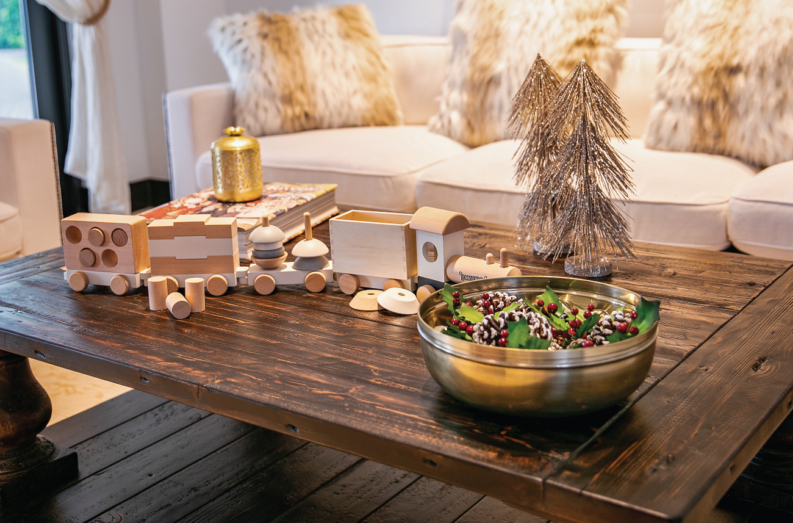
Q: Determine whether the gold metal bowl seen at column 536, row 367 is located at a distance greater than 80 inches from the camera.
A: Nope
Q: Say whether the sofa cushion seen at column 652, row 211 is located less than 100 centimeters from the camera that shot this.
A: Nope
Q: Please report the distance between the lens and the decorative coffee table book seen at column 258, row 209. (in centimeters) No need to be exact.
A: ~178 centimeters
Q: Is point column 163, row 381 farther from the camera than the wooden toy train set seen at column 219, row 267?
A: Nope
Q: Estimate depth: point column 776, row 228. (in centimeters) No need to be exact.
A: ~204 centimeters
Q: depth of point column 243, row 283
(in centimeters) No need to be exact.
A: ~159 centimeters
